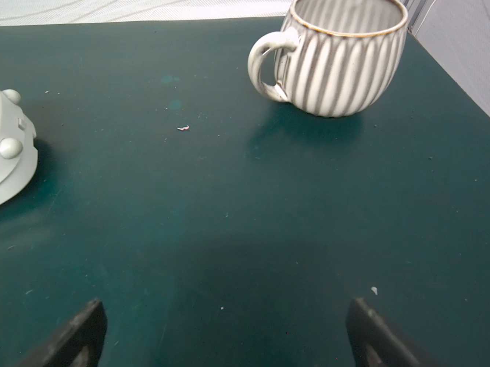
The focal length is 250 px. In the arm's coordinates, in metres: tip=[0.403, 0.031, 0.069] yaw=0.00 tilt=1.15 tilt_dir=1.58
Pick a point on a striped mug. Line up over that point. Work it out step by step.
Striped mug: pixel (338, 43)
Going straight down, the gripper lands at: (221, 340)
Error right in the picture: about 0.089 m
Error up in the picture: about 0.172 m
Picture right, in the arm's axes = (cos(yaw), sin(yaw)) = (cos(0.00), sin(0.00)) = (1.000, 0.000)
Picture up, in the arm's axes = (-sin(yaw), cos(yaw)) = (0.000, 1.000)
Move = error right * picture right + error up * picture up = 0.089 * (1.000, 0.000) + 0.172 * (0.000, 1.000) = (0.089, 0.172) m
Goal = tip + move = (0.403, 0.031) + (0.089, 0.172) = (0.492, 0.203) m
Length of the move = sqrt(0.089^2 + 0.172^2) = 0.194 m
Lined up before moving (within 0.02 m)? 0.194 >= 0.02, so no
